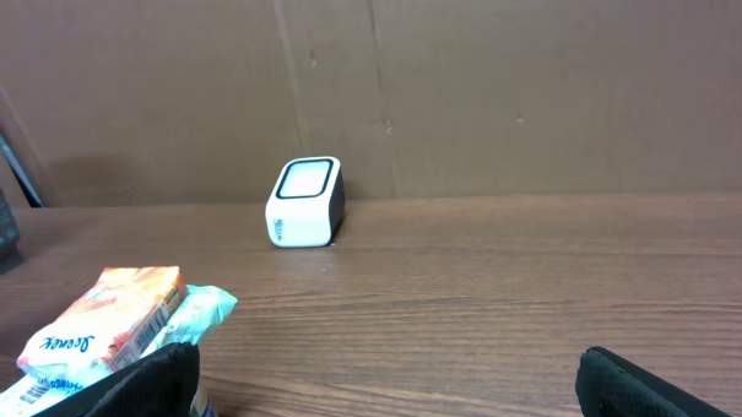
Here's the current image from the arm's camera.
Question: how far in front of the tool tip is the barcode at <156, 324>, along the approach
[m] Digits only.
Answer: 0.114

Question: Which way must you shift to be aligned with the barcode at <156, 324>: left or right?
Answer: left

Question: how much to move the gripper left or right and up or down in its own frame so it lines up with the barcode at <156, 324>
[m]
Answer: 0.138 to the left; 0.082 down

